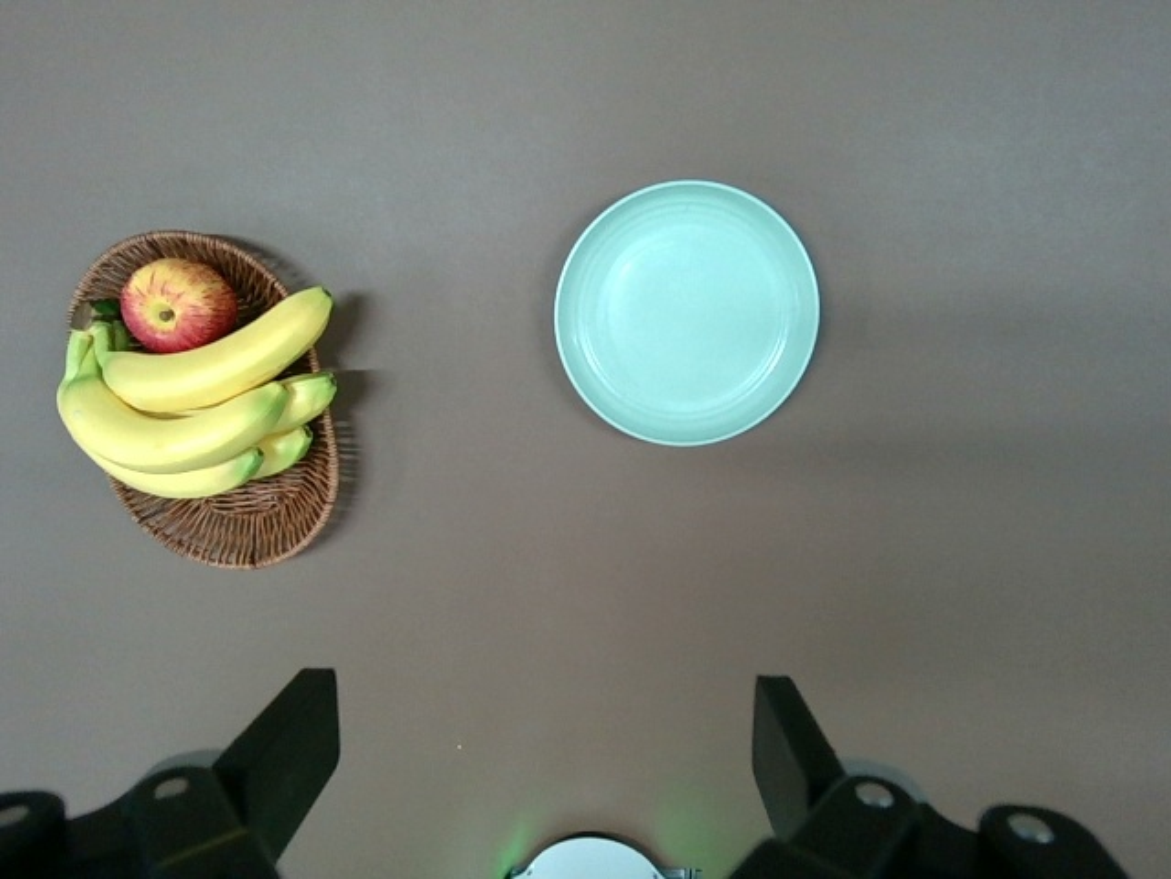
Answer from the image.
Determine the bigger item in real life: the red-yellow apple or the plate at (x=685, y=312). The plate.
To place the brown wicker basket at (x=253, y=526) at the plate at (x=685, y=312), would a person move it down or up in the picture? Up.
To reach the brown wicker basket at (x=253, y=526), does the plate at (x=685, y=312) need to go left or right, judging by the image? Left.
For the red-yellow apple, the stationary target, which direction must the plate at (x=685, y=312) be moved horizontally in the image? Left.
